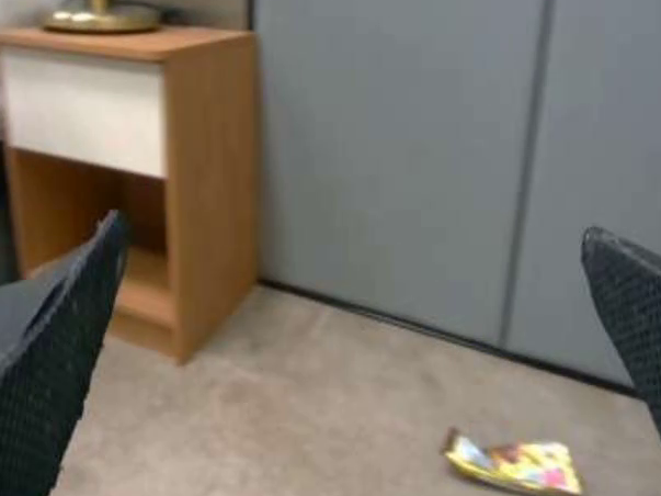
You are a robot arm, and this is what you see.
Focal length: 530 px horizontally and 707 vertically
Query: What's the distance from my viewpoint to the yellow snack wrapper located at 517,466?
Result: 79.3 centimeters
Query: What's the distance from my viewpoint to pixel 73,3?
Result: 116.4 centimeters
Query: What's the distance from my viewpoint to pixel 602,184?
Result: 93.2 centimeters
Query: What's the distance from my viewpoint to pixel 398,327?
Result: 114.1 centimeters
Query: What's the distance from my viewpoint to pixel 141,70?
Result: 85.5 centimeters
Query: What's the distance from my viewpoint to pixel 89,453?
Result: 80.7 centimeters
